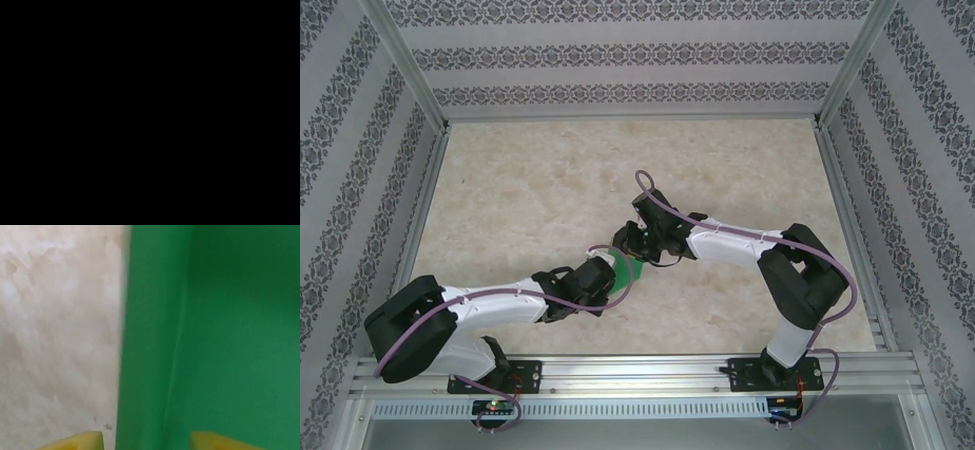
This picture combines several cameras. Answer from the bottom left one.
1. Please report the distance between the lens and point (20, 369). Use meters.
0.251 m
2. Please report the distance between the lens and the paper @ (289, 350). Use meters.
0.124 m
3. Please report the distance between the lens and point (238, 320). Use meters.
0.132 m
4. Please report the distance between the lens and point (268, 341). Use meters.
0.128 m
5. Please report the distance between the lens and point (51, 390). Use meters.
0.234 m
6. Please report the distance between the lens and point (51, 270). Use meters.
0.199 m
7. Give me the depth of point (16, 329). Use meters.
0.240 m
